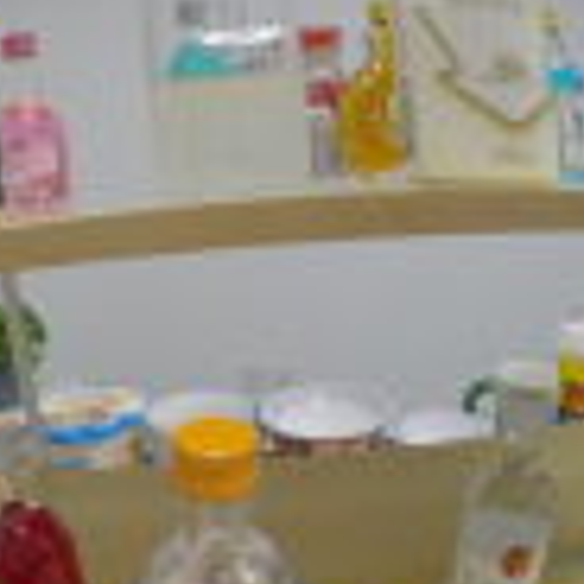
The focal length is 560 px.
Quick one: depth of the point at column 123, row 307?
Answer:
78.1 in
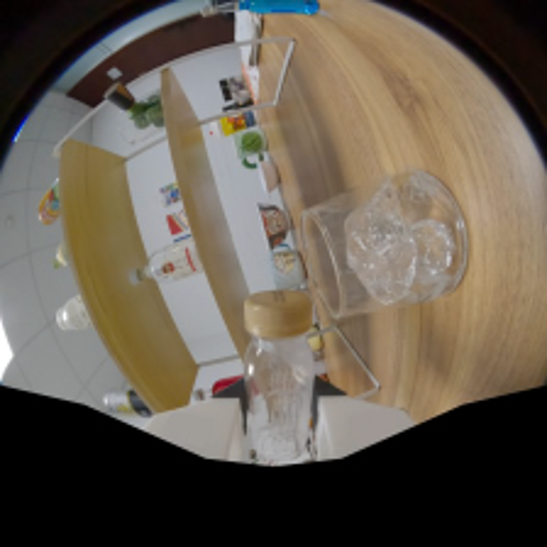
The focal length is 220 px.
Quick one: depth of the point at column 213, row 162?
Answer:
69.7 in
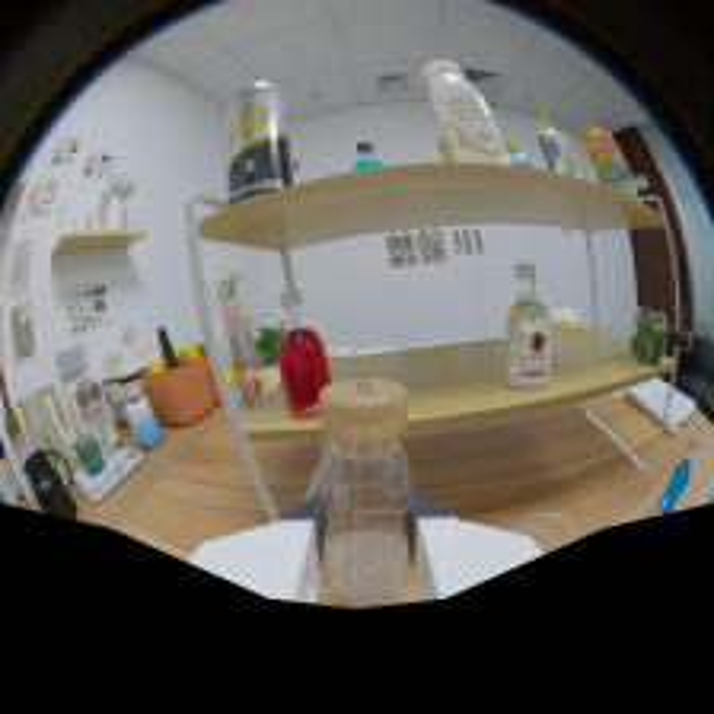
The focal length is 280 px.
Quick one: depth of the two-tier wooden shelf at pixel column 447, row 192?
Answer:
6.9 in
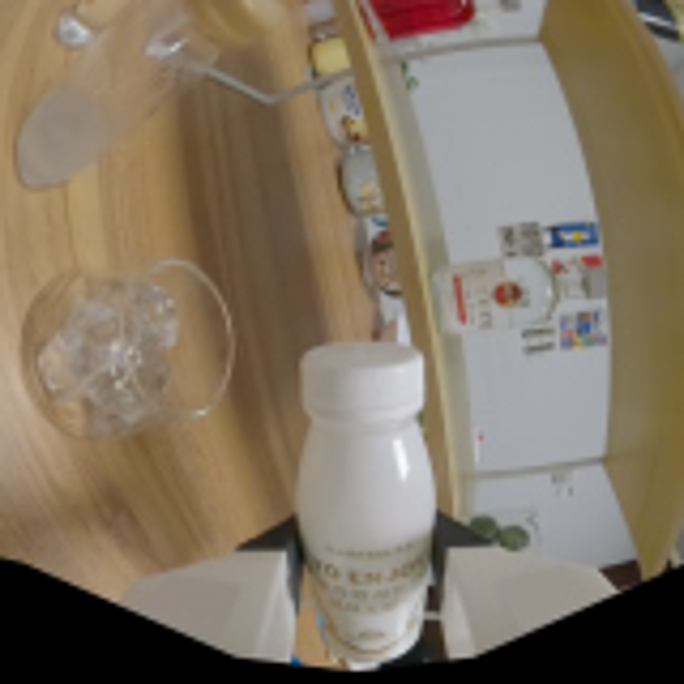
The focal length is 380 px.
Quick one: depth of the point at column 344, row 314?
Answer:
20.3 in
